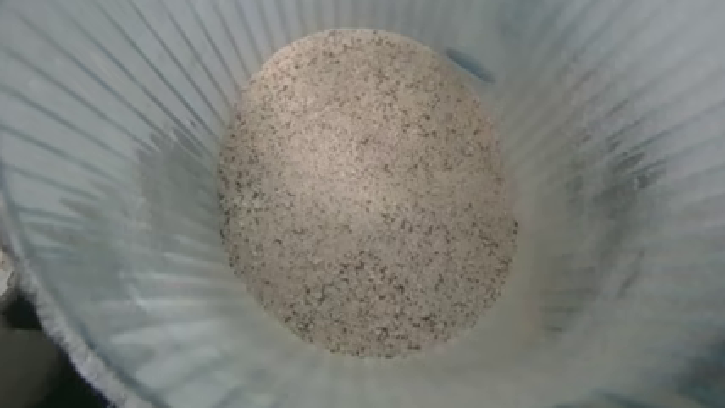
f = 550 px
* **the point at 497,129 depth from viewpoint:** 158mm
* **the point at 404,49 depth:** 161mm
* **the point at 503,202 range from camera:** 154mm
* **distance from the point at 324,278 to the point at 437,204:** 37mm
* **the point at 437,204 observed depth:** 154mm
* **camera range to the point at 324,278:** 148mm
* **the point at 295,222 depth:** 151mm
